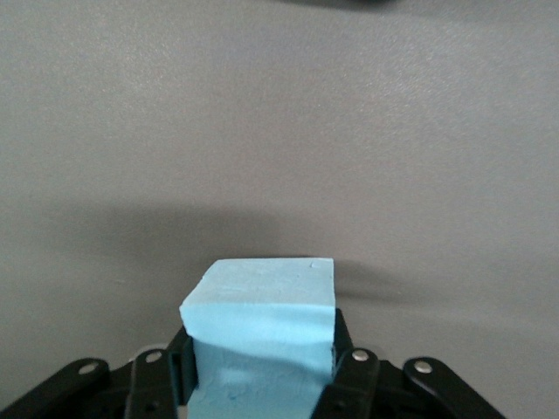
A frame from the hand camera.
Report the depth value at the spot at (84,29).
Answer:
7.6 in from the camera.
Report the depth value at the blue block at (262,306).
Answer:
4.8 in from the camera.
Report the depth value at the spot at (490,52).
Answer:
7.2 in from the camera.
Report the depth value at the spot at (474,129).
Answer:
7.4 in from the camera.
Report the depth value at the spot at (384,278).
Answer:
8.0 in from the camera.
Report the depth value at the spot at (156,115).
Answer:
7.7 in from the camera.
